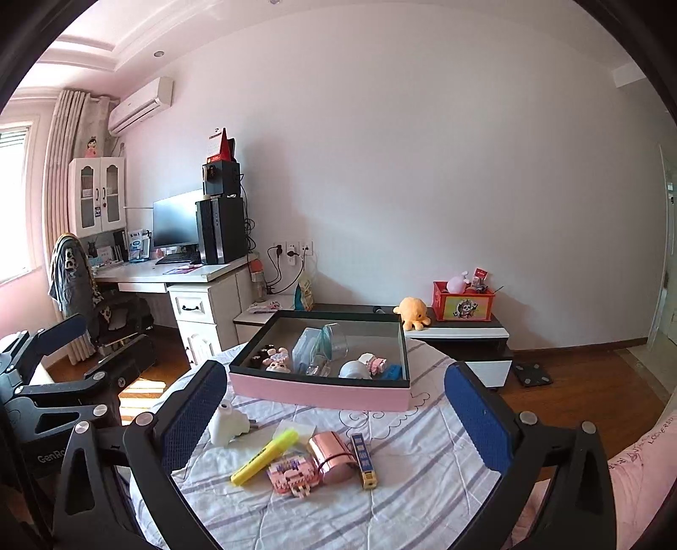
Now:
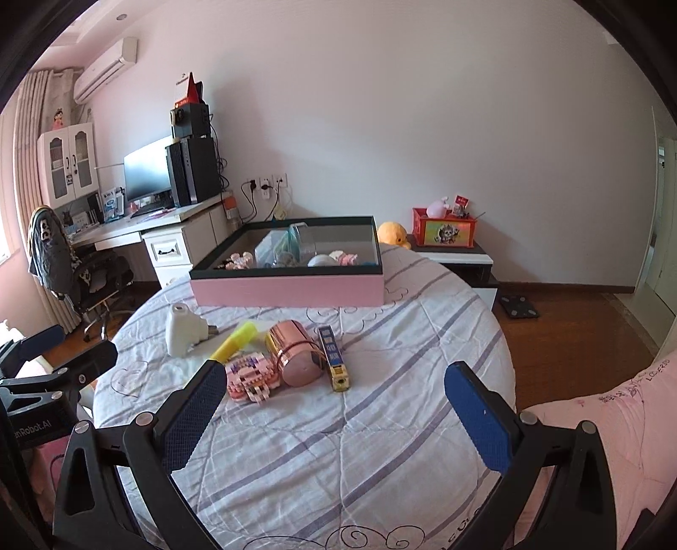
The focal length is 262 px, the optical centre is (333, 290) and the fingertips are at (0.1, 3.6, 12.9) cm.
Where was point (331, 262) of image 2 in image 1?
[363, 370]
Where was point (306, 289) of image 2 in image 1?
[339, 395]
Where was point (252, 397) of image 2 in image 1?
[295, 493]
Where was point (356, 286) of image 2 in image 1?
[384, 396]
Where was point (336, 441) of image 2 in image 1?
[364, 529]
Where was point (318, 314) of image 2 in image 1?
[350, 418]
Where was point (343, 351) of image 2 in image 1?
[371, 455]
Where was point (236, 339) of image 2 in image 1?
[280, 445]
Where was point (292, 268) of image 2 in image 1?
[328, 377]
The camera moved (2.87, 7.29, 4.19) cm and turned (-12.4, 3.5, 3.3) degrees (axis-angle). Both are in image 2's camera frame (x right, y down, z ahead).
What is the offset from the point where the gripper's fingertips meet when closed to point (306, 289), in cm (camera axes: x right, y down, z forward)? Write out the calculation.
In image 1: (339, 395)
Lens distortion: too large to triangulate
Depth by eye ≈ 33.6 cm
Right of the camera = (x − centre x) × depth ÷ focal length = (306 − 333) × 33.6 ÷ 262 = -3.5 cm
Down from the camera = (y − centre y) × depth ÷ focal length = (289 − 290) × 33.6 ÷ 262 = -0.1 cm
Offset = (right, down, depth) − fingertips = (-3.5, -0.1, 33.6) − (0.1, 3.6, 12.9) = (-3.6, -3.7, 20.7) cm
Between the fingers? no
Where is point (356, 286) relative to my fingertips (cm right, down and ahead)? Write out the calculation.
In image 1: (384, 396)
Lens distortion: too large to triangulate
Depth by eye ≈ 32.7 cm
Right of the camera = (x − centre x) × depth ÷ focal length = (356 − 333) × 32.7 ÷ 262 = 2.9 cm
Down from the camera = (y − centre y) × depth ÷ focal length = (286 − 290) × 32.7 ÷ 262 = -0.5 cm
Offset = (right, down, depth) − fingertips = (2.9, -0.5, 32.7) − (0.1, 3.6, 12.9) = (2.8, -4.1, 19.8) cm
Between the fingers? no
